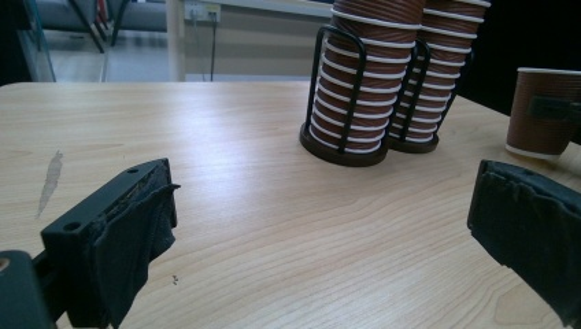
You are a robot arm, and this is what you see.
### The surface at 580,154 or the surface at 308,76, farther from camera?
surface at 308,76

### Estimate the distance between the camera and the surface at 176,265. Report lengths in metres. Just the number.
0.188

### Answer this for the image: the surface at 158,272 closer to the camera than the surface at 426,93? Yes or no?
Yes.

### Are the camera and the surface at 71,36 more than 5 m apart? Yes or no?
No.

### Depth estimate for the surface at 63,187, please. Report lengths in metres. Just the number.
0.233

